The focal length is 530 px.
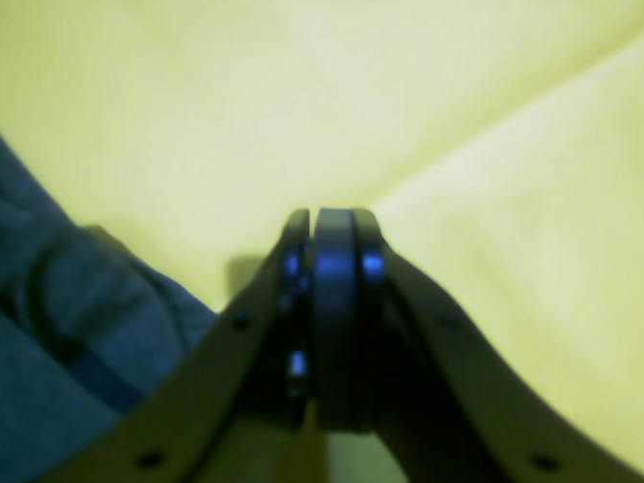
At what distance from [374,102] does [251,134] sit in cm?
3.7

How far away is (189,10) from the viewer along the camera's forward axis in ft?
0.491

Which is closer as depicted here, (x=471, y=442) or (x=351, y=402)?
(x=471, y=442)

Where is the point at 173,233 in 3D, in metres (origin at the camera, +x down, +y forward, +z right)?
(-0.002, 0.147, -0.041)

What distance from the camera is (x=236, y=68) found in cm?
15.1

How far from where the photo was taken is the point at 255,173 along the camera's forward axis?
15.0 cm

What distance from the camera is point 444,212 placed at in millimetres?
156

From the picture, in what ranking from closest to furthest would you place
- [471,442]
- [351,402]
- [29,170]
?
[471,442] < [351,402] < [29,170]

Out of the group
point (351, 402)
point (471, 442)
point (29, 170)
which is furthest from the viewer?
point (29, 170)

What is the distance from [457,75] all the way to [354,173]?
0.043 meters

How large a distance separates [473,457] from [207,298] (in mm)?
99

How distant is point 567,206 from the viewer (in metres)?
0.160

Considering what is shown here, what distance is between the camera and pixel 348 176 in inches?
6.02

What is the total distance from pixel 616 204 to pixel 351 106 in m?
0.087

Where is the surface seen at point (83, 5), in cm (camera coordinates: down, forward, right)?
(-6.3, 14.6, -6.4)

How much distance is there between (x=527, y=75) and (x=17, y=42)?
14.3cm

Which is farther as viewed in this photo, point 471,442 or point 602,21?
point 602,21

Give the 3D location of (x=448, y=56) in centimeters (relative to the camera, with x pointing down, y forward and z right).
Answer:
(-5.4, 15.8, 3.7)

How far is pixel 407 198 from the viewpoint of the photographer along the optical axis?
0.155 m

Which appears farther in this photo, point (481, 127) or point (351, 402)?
point (481, 127)

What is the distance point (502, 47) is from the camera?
16.0 centimetres

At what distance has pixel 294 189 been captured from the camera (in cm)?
15.1
